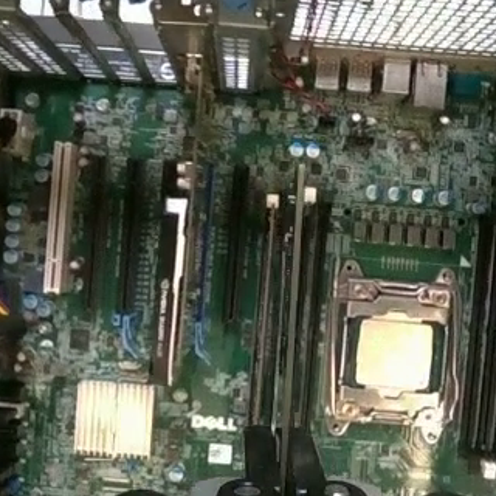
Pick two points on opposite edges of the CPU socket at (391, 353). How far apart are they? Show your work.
True span ≈ 8.1 cm
Endpoints: (386, 421), (398, 282)
Apparent span = √((398 - 386)² + (421 - 282)²) = 140 px
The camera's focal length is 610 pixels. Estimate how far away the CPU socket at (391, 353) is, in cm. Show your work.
Distance from the camera = focal length × true span / apparent span = 610 × 8.1 / 140 = 35.3 cm
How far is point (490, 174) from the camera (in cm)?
35.4
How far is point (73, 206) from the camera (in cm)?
35.5
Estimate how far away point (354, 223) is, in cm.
35.2
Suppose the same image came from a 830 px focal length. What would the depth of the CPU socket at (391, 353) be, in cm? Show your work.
Distance from the camera = focal length × true span / apparent span = 830 × 8.1 / 140 = 48.0 cm
